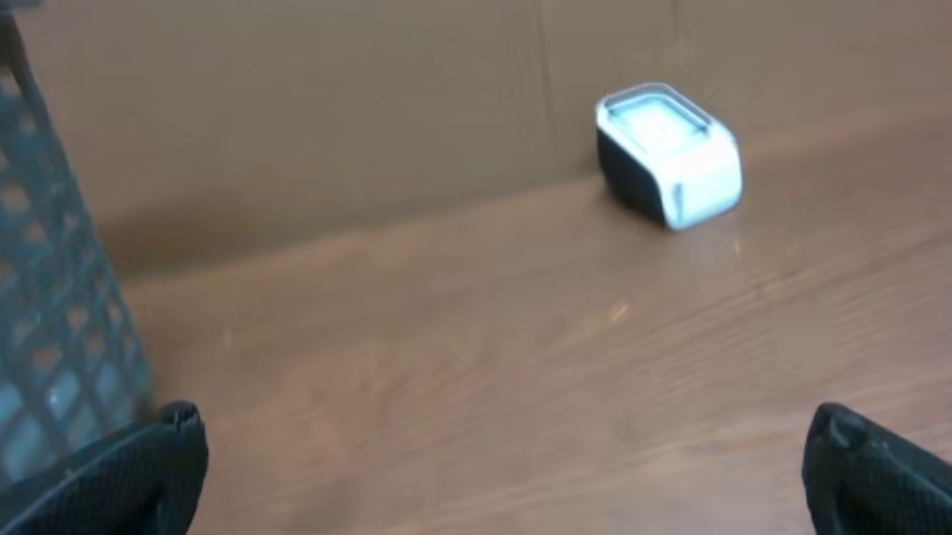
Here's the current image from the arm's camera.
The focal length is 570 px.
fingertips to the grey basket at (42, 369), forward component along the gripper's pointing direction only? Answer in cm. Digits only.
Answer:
15.0
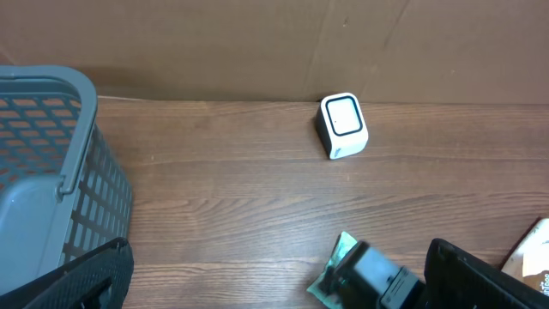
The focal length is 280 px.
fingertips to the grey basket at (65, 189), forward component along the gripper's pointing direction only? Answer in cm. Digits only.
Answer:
17.4
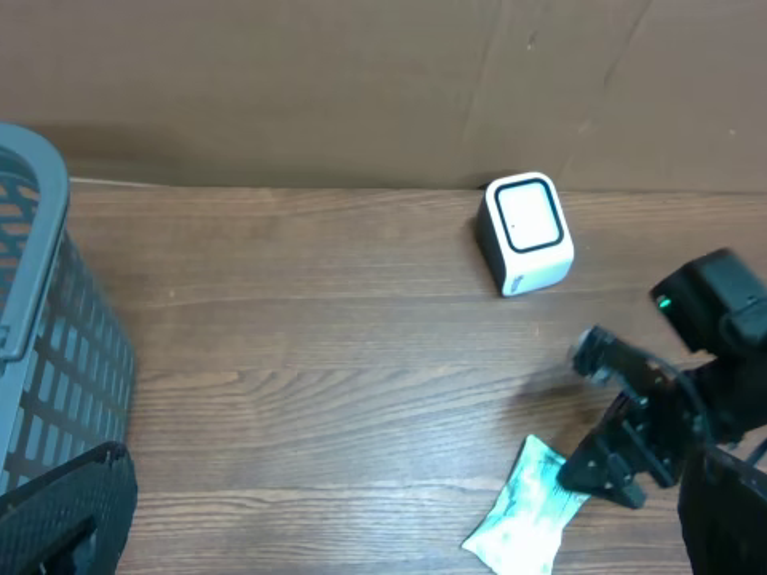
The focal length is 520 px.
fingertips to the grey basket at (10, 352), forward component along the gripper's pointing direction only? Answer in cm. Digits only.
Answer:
17.4
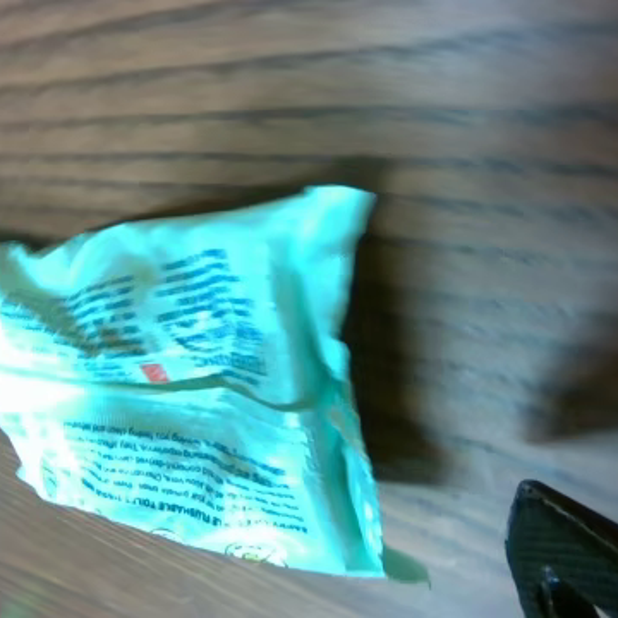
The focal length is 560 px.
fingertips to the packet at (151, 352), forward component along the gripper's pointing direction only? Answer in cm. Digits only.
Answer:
2.7
